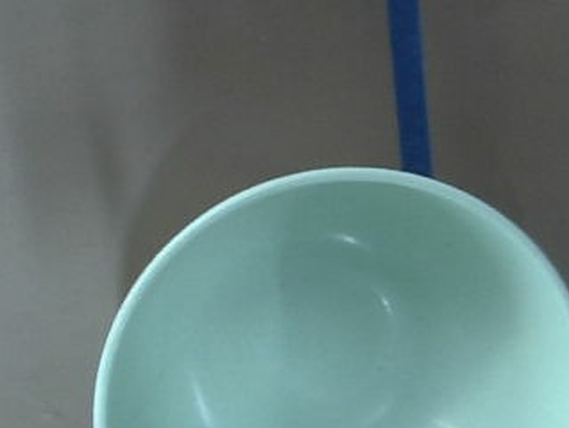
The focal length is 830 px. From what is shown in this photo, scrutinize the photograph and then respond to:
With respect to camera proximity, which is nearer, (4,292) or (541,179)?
(4,292)

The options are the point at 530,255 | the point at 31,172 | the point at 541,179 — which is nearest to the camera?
the point at 530,255

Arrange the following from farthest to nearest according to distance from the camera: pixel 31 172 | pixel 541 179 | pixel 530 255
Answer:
1. pixel 541 179
2. pixel 31 172
3. pixel 530 255

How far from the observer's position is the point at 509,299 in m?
0.24

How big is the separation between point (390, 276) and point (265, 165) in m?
0.05

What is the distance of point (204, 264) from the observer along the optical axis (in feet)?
0.80

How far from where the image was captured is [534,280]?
229mm

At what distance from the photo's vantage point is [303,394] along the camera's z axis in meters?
0.27

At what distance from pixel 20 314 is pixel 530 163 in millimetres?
171

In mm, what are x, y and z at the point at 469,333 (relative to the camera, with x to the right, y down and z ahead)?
(55, 36, 256)

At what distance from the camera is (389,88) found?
26.3 cm

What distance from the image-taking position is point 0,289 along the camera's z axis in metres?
0.26

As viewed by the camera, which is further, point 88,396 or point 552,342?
point 88,396

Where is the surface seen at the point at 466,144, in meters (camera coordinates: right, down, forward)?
(0.058, -0.022, 0.271)

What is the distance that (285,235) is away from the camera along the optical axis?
0.25m

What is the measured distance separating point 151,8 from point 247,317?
10.0cm

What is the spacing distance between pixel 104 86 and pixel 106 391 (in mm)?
92

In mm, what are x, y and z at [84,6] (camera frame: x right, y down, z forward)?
(-59, -62, 242)

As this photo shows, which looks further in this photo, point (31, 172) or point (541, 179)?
point (541, 179)

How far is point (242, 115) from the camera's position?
25.7 centimetres

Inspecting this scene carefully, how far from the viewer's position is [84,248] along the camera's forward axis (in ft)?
0.85

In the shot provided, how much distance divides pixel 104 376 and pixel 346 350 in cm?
8.9

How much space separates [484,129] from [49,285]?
0.483ft
